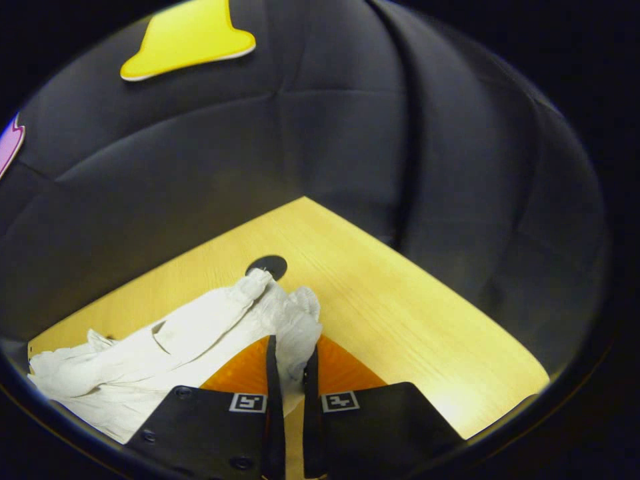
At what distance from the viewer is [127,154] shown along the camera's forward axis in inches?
6.74

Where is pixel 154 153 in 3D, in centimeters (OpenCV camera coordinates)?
(-21.6, -13.9, 20.0)

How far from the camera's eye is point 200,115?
212 mm

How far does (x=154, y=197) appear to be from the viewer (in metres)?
0.233

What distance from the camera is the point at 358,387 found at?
67 millimetres

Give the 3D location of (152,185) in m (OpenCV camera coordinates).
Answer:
(-0.231, -0.092, 0.222)

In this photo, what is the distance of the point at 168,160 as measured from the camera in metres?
0.220

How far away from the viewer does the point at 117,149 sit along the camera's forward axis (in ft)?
0.513

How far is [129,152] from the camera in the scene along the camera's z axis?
172 mm

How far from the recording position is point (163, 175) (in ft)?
0.742
